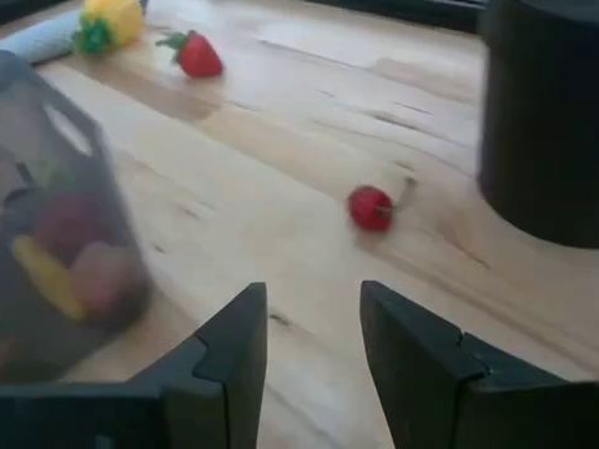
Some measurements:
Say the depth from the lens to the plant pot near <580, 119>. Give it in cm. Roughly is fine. 14cm from the camera.
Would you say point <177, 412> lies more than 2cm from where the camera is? yes
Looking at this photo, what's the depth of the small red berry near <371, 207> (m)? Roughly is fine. 0.20m, roughly.
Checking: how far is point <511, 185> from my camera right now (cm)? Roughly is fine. Approximately 19cm.
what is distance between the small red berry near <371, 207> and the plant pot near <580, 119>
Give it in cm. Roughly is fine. I get 9cm.
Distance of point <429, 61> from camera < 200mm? no
